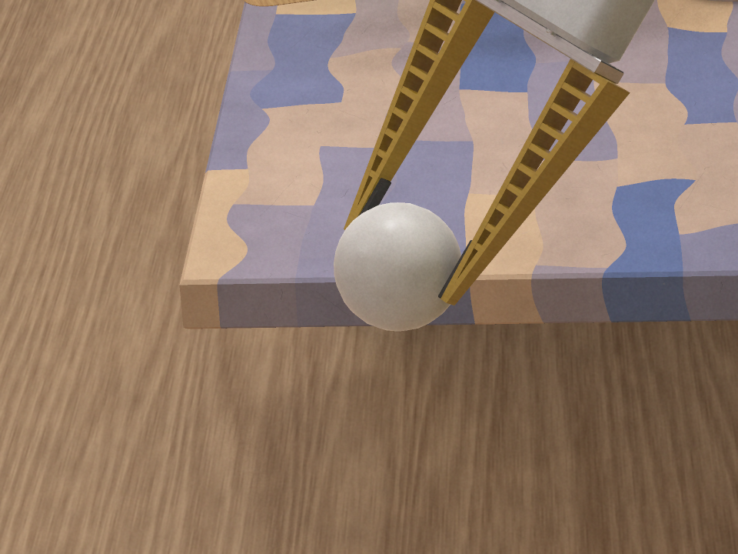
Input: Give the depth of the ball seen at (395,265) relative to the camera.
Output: Estimated at 43.4 inches.
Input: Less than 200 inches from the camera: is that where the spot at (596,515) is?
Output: yes
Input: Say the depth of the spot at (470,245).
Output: Around 43.5 inches.
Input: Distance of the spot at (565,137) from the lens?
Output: Roughly 42.6 inches from the viewpoint.
